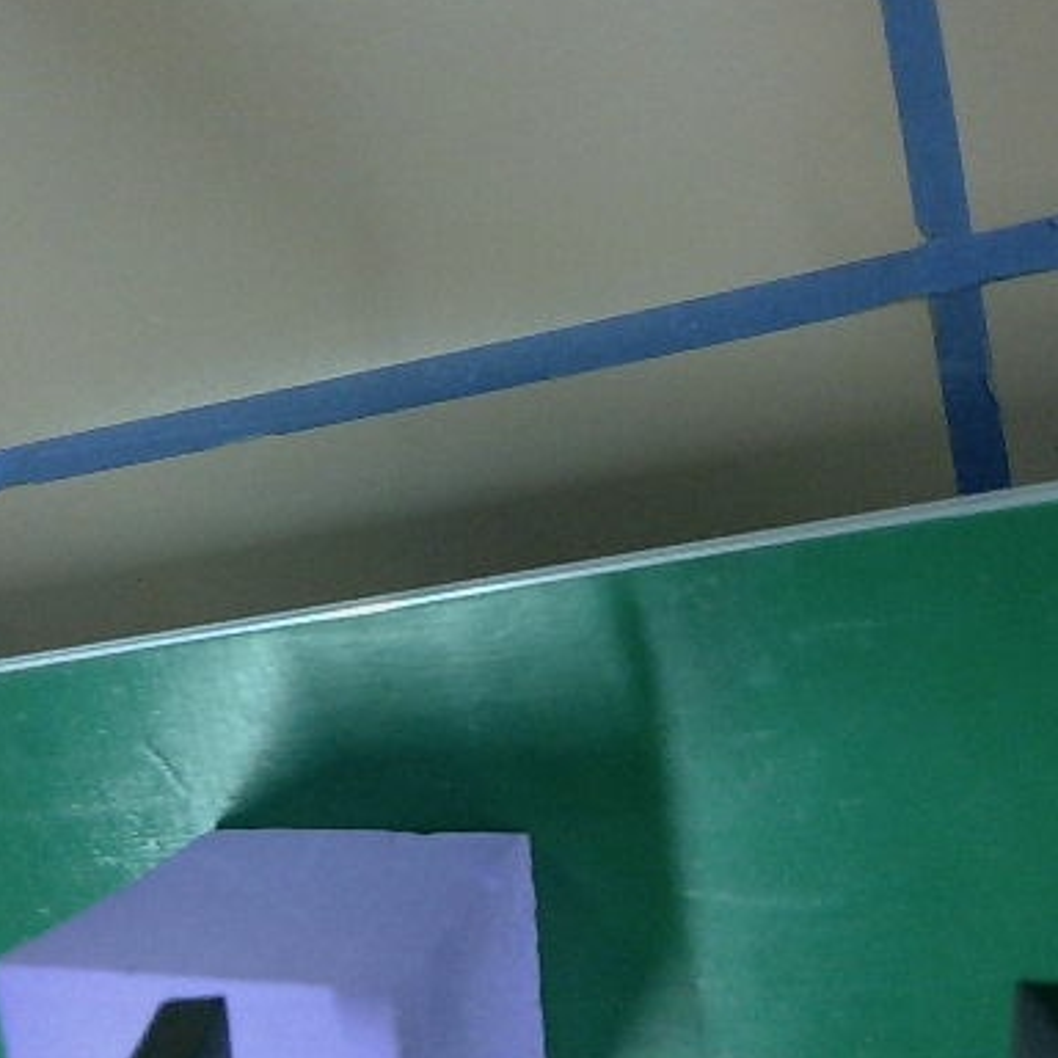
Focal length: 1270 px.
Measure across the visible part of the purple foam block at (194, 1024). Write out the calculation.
True size ≈ 8.4 cm
Endpoints: (1, 1024), (541, 1024)
Size in the image = 541 − 1 = 540 px
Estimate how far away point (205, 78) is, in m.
0.290
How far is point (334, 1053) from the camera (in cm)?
17.0
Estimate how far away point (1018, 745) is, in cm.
19.1
